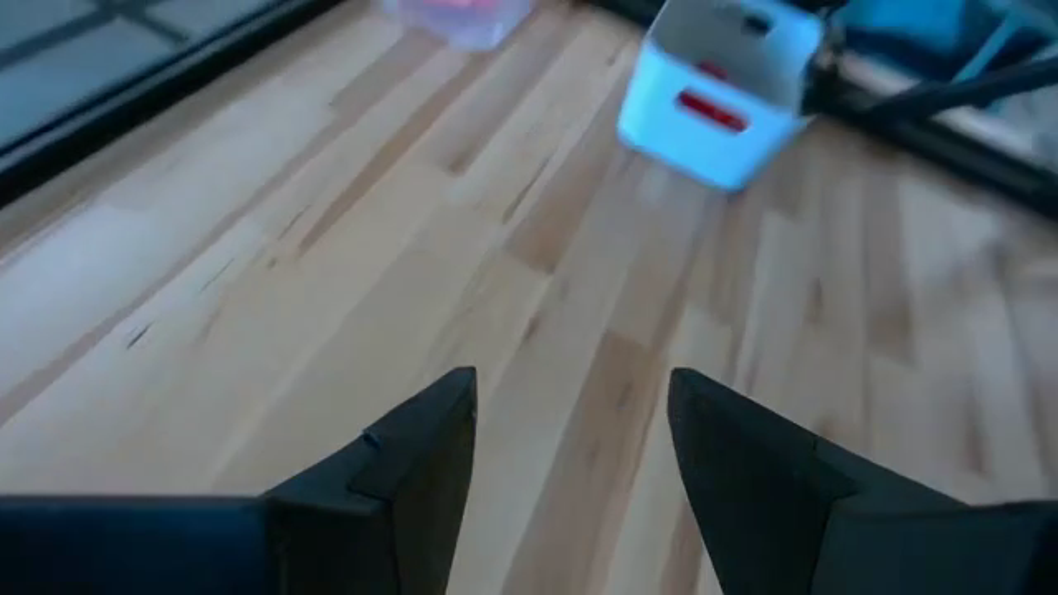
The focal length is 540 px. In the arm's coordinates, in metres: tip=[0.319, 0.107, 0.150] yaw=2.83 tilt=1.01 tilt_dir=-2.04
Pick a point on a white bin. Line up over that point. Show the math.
White bin: pixel (711, 109)
Spot straight below the gripper: (470, 563)
Offset right in the picture ≈ 0.155 m
Offset up in the picture ≈ 0.309 m
Picture right, in the arm's axes = (cos(yaw), sin(yaw)) = (cos(2.83), sin(2.83)) = (-0.952, 0.307)
Picture up, in the arm's axes = (-sin(yaw), cos(yaw)) = (-0.307, -0.952)
Move = offset right × picture right + offset up × picture up = 0.155 × (-0.952, 0.307) + 0.309 × (-0.307, -0.952) = (-0.242, -0.247) m
Goal = tip + move = (0.319, 0.107) + (-0.242, -0.247) = (0.077, -0.140) m
Distance to move = √((-0.242)² + (-0.247)²) = 0.346 m
Already lined up (within 0.02 m)? 0.346 ≥ 0.02, so no
